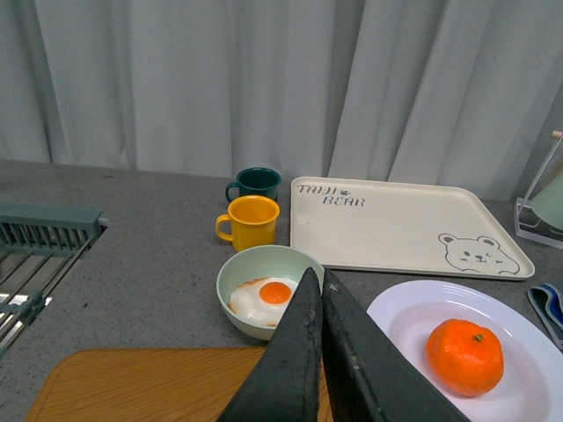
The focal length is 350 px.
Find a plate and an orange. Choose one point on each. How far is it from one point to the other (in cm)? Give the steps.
Plate: pixel (411, 308), depth: about 43.8 cm
Orange: pixel (464, 351), depth: about 34.8 cm
Offset across the image: about 2.8 cm
Depth offset = 43.8 - 34.8 = 9.0 cm
Total distance = sqrt(offset across the image^2 + depth offset^2) = sqrt(2.8^2 + 9.0^2) = 9.4 cm
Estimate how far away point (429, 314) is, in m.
0.442
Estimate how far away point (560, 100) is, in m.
0.619
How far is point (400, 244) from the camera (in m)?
0.577
